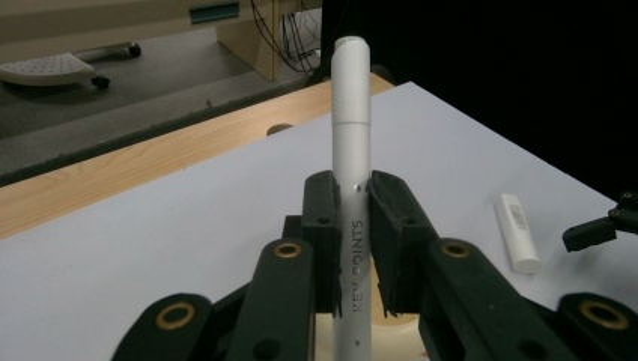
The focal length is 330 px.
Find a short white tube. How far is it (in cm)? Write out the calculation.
Location: (518, 232)
Endpoints: (503, 195), (529, 273)
Apparent size = sqrt((529 - 503)**2 + (273 - 195)**2) = 82 px
Physical size ~ 8.8 cm
Distance = focal length * physical size / apparent size = 330 * 8.8 / 82 = 35.4 cm
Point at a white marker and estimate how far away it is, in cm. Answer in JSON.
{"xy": [349, 136], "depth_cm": 9.0}
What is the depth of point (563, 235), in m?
0.30
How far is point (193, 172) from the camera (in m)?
0.36
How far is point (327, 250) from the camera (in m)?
0.07
